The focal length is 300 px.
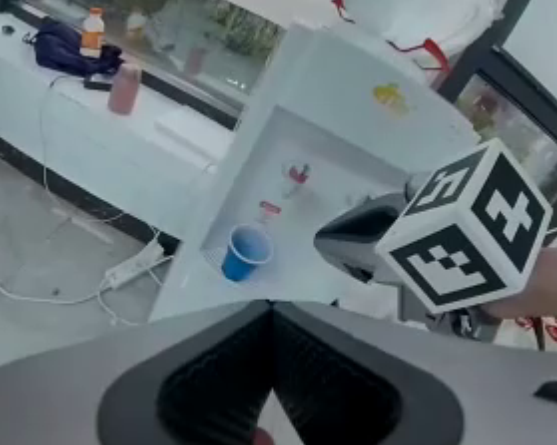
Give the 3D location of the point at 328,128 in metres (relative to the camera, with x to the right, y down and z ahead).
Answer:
(0.061, -0.113, 0.348)

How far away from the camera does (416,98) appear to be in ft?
1.036

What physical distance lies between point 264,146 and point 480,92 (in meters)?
1.067

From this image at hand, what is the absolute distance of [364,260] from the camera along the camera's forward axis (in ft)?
0.802

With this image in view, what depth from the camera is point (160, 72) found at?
95.0 centimetres

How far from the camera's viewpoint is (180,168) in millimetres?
781

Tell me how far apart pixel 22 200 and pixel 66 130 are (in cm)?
30.5

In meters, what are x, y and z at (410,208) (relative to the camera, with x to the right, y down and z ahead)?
(0.087, -0.007, 0.190)

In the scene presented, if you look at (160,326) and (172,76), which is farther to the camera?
(172,76)

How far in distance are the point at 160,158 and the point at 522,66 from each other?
120.3 cm

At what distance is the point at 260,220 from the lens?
1.597 feet

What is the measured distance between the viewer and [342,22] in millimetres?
368

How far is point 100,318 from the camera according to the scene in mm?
758

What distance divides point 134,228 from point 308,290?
2.131ft

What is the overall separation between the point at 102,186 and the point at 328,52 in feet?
2.697

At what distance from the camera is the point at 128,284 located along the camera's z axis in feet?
2.800

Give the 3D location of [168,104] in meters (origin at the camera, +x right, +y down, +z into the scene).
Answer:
(-0.374, -0.385, 0.919)

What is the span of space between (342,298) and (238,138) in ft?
1.203

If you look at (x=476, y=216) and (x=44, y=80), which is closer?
(x=476, y=216)

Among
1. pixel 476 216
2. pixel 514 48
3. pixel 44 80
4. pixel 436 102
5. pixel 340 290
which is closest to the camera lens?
pixel 476 216

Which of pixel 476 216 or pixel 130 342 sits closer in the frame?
pixel 130 342

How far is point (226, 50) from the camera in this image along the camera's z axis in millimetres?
919

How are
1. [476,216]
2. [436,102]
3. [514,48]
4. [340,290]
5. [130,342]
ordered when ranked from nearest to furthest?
[130,342] → [476,216] → [436,102] → [340,290] → [514,48]
